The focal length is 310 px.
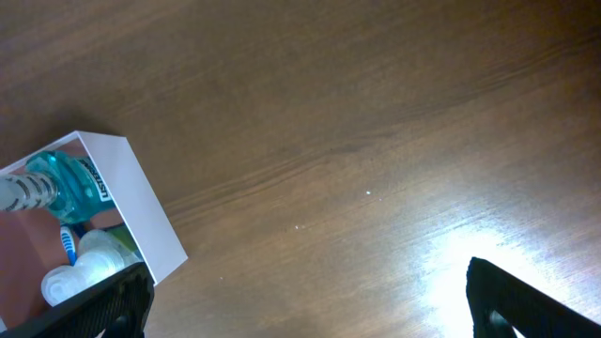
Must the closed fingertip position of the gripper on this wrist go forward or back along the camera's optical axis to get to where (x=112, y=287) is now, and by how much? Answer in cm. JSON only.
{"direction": "back", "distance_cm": 1.8}

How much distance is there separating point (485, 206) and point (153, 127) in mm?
469

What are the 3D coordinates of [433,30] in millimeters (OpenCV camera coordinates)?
(184, -186, 409)

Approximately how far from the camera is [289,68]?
41.5cm

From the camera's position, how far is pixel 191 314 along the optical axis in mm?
427

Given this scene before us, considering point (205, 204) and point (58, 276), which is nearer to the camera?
point (58, 276)

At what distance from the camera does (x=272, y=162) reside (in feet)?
1.37

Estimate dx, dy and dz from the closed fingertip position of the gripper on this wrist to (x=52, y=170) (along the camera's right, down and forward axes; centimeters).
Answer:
(-23.2, -3.3, 19.0)

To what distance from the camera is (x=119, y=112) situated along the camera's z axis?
1.384ft

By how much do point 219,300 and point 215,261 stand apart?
5.6cm

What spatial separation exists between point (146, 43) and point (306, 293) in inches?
16.18

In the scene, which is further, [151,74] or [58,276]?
[151,74]

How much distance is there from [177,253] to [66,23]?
35.7 cm

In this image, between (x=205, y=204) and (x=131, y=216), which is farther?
(x=205, y=204)

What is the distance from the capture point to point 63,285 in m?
0.28

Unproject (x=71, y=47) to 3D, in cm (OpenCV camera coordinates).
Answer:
(-31.5, -16.9, 42.1)

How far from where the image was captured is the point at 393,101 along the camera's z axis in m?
0.41

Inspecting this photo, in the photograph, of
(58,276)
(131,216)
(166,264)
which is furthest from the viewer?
(166,264)

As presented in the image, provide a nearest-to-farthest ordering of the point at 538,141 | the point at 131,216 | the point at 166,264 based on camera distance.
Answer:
the point at 131,216, the point at 166,264, the point at 538,141

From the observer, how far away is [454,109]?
41.1 centimetres

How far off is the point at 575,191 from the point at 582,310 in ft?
0.54

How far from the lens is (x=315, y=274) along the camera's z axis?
1.382 feet

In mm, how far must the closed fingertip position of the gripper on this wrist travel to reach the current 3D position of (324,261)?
341

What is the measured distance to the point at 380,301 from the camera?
0.42m

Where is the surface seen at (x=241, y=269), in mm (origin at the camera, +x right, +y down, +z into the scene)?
(-78, 142, 424)

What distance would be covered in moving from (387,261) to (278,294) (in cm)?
15.8

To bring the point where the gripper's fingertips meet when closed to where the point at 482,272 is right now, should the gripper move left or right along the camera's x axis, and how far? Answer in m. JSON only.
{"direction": "right", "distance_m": 0.052}
